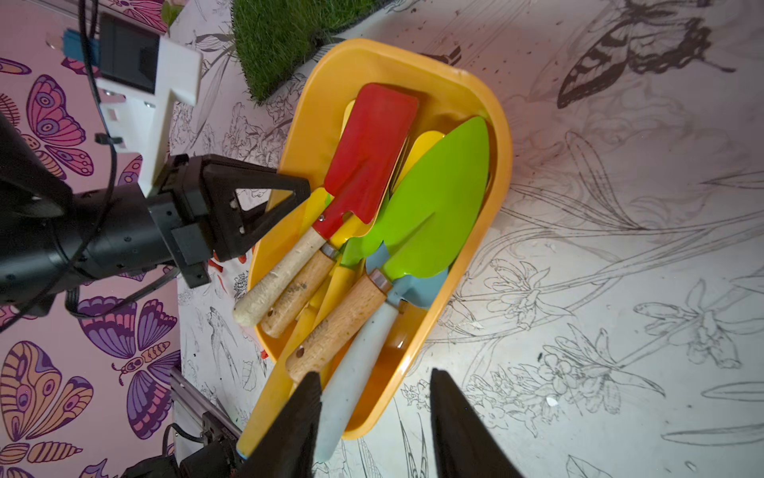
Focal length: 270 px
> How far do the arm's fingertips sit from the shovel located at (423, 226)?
approx. 0.10 meters
